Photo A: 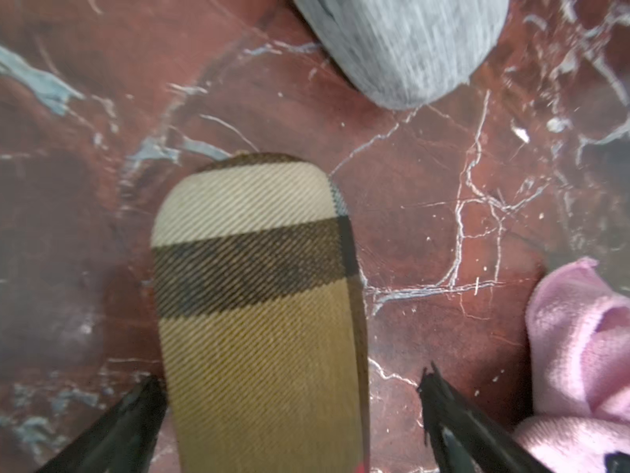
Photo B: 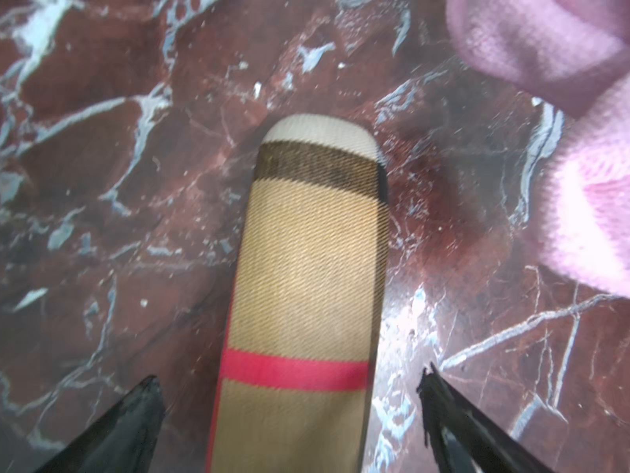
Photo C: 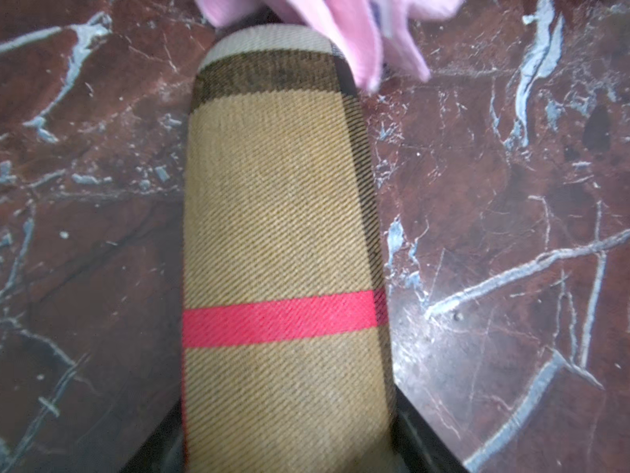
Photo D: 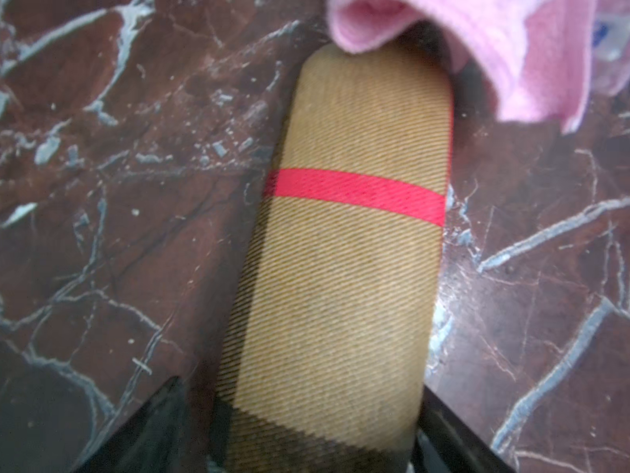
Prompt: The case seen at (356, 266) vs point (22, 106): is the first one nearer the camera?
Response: Yes

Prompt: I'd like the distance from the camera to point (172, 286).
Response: 11 centimetres

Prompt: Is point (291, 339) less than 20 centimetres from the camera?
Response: Yes

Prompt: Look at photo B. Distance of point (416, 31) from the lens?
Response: 17 centimetres

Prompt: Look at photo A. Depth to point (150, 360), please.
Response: 9 centimetres

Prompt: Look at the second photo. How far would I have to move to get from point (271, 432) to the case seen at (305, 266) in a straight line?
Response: 5 centimetres

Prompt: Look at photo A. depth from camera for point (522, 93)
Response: 15 centimetres

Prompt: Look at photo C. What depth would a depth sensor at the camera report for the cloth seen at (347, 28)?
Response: 11 centimetres

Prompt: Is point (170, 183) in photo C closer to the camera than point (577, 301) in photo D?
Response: Yes

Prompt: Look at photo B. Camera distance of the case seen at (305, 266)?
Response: 10 centimetres

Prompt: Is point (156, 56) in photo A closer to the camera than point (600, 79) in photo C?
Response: Yes

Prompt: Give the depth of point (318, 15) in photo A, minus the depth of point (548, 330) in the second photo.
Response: -8 centimetres

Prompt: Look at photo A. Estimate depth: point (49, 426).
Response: 8 centimetres

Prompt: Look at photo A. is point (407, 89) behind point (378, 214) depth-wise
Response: No

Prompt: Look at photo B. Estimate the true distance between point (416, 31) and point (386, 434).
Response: 22 centimetres

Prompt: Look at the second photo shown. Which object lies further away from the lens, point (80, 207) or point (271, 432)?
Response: Point (80, 207)

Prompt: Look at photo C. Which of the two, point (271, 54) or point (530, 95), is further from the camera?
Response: Point (530, 95)

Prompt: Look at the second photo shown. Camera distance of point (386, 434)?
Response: 14 centimetres

